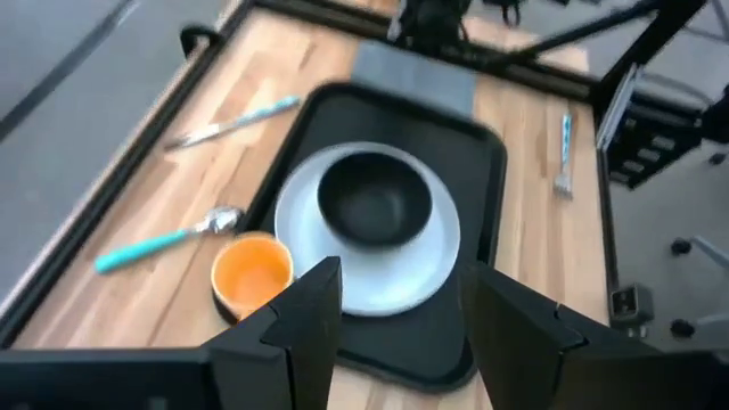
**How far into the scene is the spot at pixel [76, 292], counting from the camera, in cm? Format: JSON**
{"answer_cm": 45.1}

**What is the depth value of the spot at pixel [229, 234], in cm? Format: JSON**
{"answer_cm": 51.3}

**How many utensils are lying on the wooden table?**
There are three utensils on the table.

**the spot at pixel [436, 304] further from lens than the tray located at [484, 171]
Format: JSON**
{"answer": false}

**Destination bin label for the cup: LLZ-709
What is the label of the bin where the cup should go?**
LLZ-709

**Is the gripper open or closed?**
It is open.

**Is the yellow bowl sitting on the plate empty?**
The bowl on the plate is black, not yellow; it looks empty.

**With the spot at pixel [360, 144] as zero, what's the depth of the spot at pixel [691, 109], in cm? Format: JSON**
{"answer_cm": 13.9}

